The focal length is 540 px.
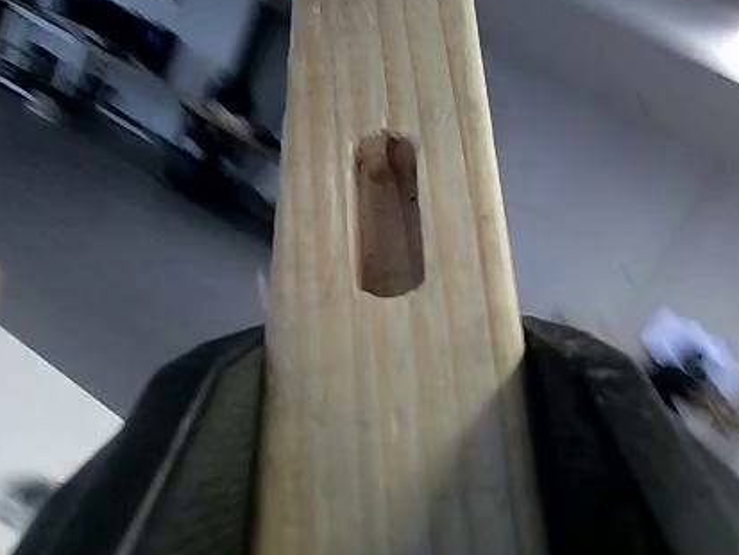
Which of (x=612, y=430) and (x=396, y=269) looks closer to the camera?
(x=612, y=430)

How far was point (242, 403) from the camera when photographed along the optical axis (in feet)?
0.248

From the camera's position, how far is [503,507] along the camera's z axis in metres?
0.069

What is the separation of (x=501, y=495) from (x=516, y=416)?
10 millimetres

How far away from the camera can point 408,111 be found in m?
0.097

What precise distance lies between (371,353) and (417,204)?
0.027 meters

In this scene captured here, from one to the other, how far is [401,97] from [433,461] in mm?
63

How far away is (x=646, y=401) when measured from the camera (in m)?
0.061

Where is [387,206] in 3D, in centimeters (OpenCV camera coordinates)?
(0.3, -1.3, 9.9)

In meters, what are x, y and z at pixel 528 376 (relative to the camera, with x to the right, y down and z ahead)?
(0.023, 0.014, 0.076)

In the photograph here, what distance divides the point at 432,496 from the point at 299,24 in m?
0.089

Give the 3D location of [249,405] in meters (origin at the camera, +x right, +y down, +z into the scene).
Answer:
(-0.016, 0.018, 0.077)

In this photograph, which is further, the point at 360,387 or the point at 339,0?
the point at 339,0

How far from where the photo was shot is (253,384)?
79mm

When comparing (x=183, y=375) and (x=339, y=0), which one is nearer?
(x=183, y=375)

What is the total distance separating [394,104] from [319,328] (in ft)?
0.142

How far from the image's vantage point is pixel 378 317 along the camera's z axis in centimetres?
8.1

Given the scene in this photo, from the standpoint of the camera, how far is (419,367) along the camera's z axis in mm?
78

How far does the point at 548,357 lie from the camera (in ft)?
0.236

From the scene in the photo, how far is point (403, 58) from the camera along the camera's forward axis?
102 mm
